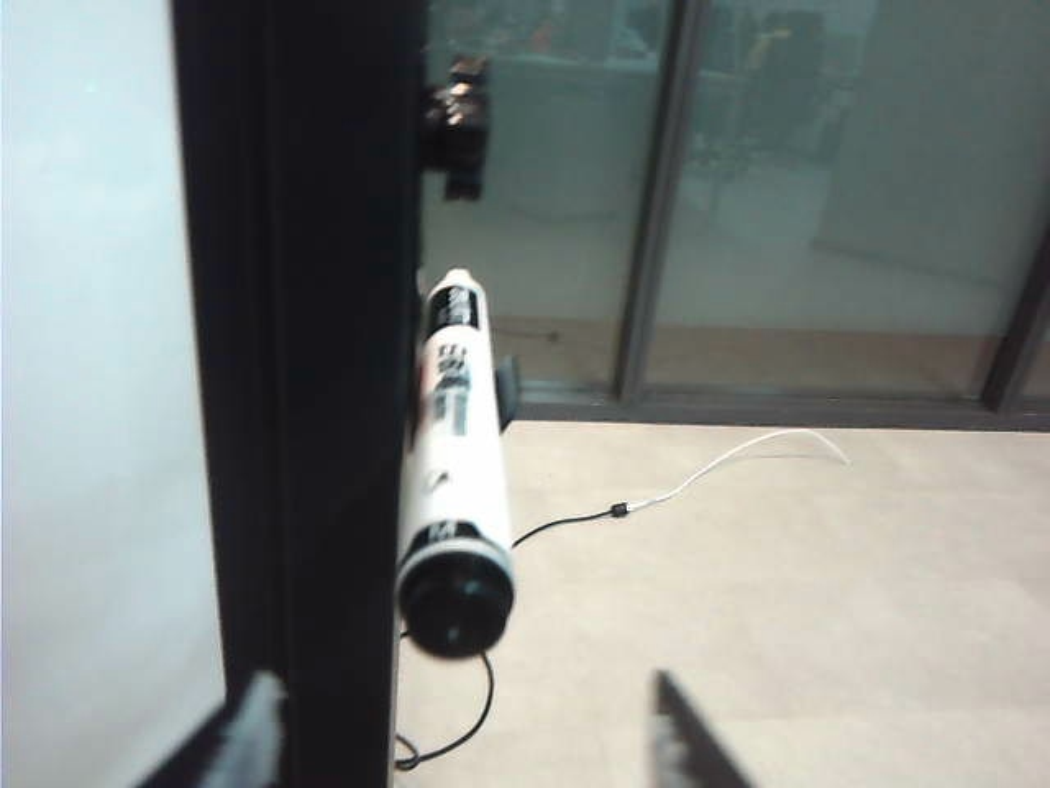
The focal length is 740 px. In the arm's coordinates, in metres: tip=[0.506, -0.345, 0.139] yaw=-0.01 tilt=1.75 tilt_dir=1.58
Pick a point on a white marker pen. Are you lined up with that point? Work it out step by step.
White marker pen: at (456, 476)
Going straight down, the gripper lands at: (464, 682)
Offset right in the image ≈ -0.005 m
Offset up in the image ≈ 0.022 m
Image right, in the arm's axes = (cos(yaw), sin(yaw)) = (cos(-0.01), sin(-0.01)) = (1.000, -0.010)
Image up, in the arm's axes = (-sin(yaw), cos(yaw)) = (0.010, 1.000)
Move = offset right × image right + offset up × image up = -0.005 × (1.000, -0.010) + 0.022 × (0.010, 1.000) = (-0.005, 0.022) m
Goal = tip + move = (0.506, -0.345) + (-0.005, 0.022) = (0.501, -0.323) m
Distance to move = √((-0.005)² + 0.022²) = 0.023 m
Lined up (within 0.02 m)? 0.023 ≥ 0.02, so no
